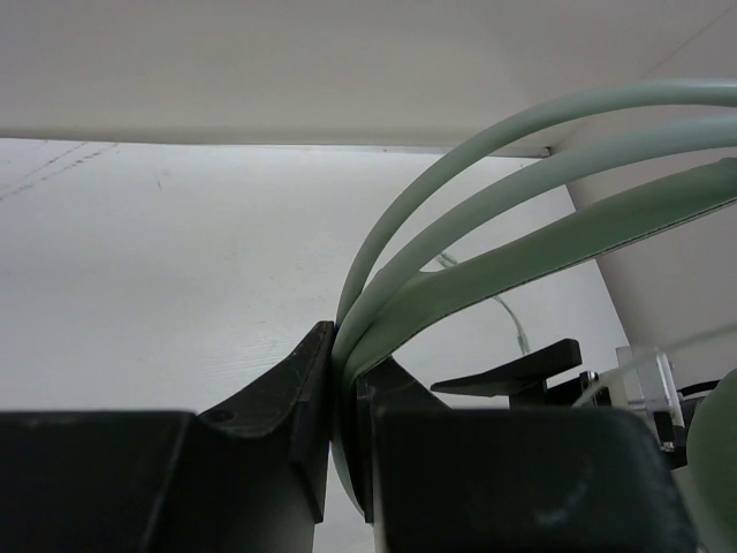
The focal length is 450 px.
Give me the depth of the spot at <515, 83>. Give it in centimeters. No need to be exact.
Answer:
74 centimeters
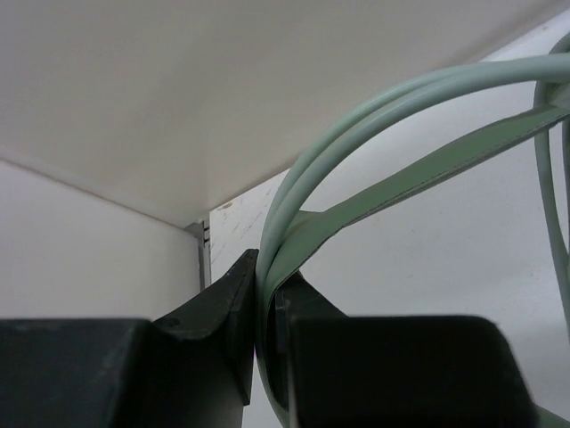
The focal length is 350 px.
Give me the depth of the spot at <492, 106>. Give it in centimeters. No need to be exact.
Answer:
48 centimeters
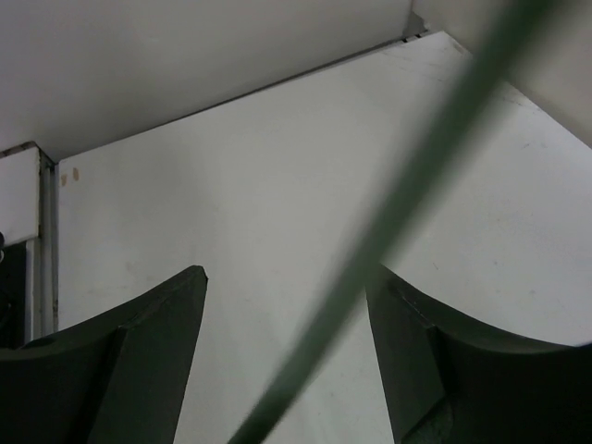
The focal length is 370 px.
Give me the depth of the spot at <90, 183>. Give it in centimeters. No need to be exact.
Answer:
54 centimeters
